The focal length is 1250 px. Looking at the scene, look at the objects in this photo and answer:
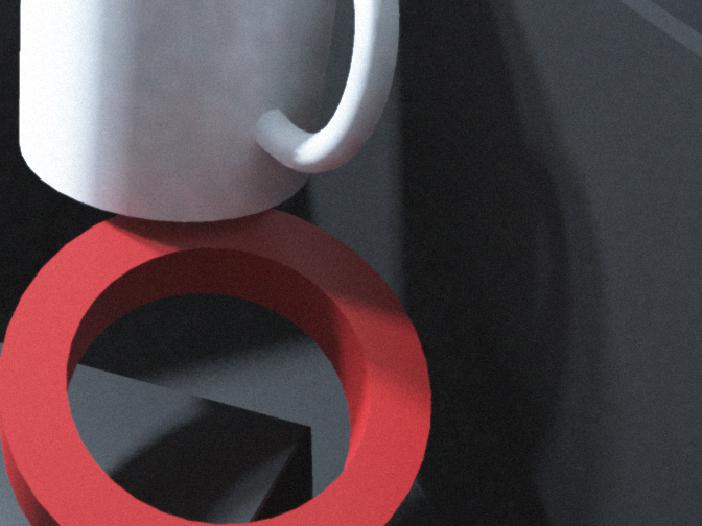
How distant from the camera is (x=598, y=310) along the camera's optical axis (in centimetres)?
29.6

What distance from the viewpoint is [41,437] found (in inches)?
11.52

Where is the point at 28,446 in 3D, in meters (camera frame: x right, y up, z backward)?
(-0.075, -0.043, -0.291)

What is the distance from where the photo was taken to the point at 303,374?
0.496 m

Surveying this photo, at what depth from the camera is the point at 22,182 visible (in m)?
0.498

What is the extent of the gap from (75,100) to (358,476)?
11.7cm

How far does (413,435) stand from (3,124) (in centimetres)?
24.5

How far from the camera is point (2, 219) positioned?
1.652 feet

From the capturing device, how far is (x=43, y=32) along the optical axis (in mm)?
311

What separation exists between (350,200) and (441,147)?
9.1 centimetres

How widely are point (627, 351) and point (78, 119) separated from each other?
14.6cm

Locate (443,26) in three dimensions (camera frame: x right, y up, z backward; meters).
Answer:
(0.025, 0.064, -0.342)

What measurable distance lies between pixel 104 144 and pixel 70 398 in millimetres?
89

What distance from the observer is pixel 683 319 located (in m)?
0.263

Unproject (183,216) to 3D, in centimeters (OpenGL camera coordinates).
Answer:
(-4.4, 1.2, -32.5)

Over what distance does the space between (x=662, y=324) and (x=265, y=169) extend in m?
0.113

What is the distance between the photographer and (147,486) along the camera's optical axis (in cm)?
33.6

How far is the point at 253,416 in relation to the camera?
359 millimetres
